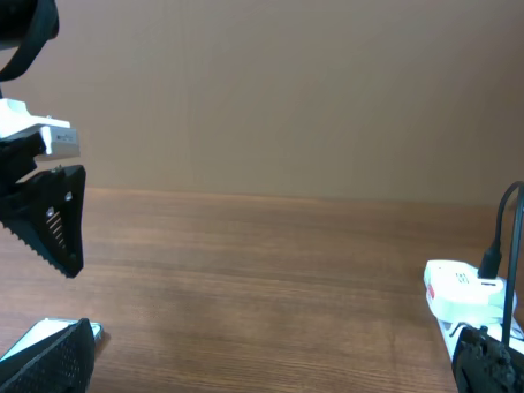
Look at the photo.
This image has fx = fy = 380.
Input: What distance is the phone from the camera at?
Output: 35.5 centimeters
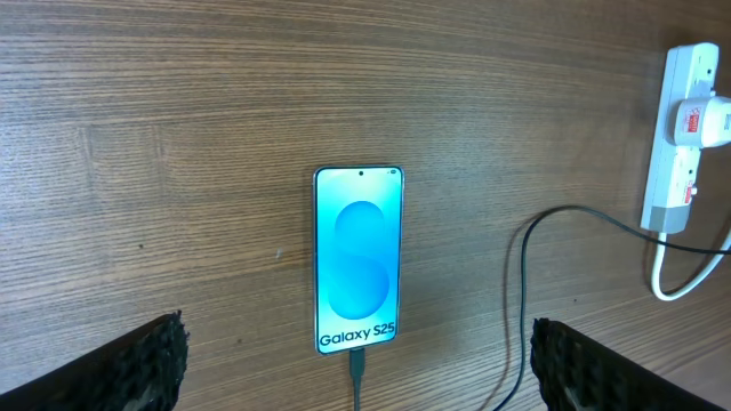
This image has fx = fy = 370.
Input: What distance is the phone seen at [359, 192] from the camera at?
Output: 27.3 centimeters
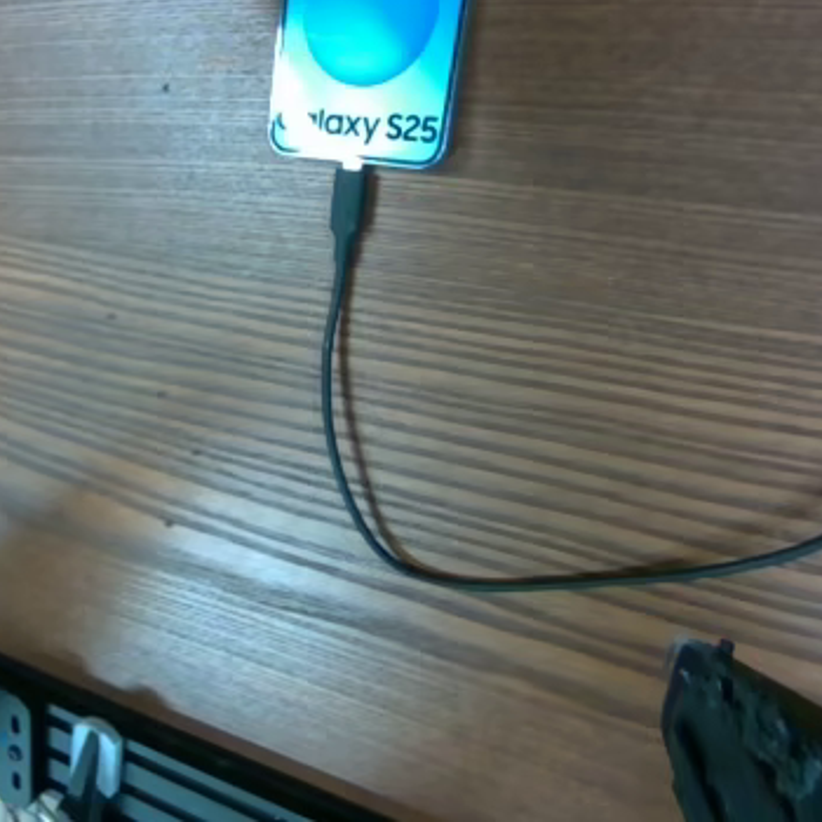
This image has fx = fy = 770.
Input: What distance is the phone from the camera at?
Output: 26.4 centimeters
